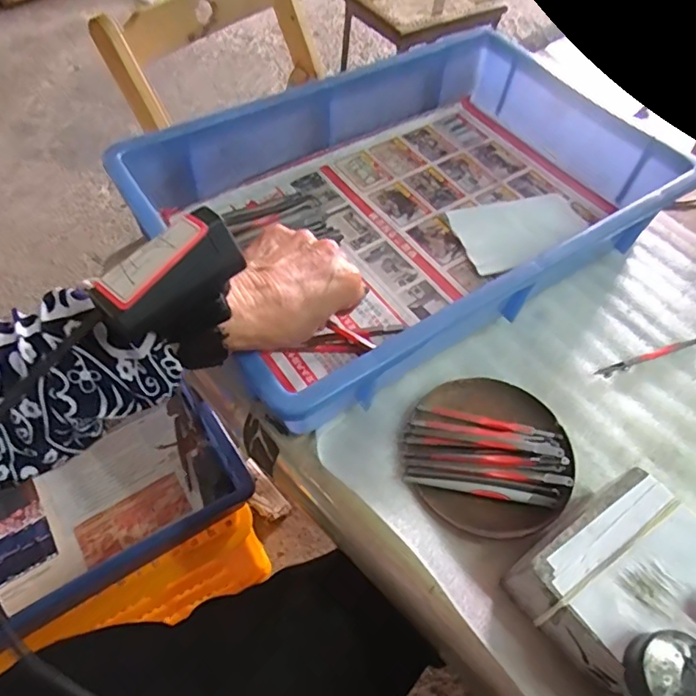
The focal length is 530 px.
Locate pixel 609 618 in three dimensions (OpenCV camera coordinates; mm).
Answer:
(135, 140, 274)

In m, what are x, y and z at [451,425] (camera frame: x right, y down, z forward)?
(0.073, 0.054, 0.377)

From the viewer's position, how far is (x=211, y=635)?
1.313 ft

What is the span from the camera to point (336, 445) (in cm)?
37.2

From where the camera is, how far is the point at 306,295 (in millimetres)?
320

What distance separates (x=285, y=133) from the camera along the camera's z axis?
51.3cm

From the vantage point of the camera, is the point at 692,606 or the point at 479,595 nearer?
the point at 692,606

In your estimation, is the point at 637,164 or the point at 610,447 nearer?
the point at 610,447

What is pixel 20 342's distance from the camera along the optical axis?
0.854 feet

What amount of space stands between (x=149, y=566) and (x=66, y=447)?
1.161ft

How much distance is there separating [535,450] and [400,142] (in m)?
0.369

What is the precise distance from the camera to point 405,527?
12.96 inches

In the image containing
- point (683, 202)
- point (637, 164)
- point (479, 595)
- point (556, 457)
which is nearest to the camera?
point (479, 595)

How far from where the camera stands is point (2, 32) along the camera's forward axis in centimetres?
166.8

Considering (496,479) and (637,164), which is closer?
(496,479)

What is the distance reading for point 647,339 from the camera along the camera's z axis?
0.447 meters

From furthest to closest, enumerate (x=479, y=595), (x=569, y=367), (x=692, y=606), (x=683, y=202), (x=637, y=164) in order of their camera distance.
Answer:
(x=683, y=202)
(x=637, y=164)
(x=569, y=367)
(x=479, y=595)
(x=692, y=606)

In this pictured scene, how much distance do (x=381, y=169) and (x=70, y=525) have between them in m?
0.530

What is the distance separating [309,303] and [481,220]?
0.839ft

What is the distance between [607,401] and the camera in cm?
40.9

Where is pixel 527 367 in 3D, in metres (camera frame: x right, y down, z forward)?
(0.142, 0.015, 0.420)

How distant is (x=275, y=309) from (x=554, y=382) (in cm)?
23.4

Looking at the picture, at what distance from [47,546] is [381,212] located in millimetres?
524
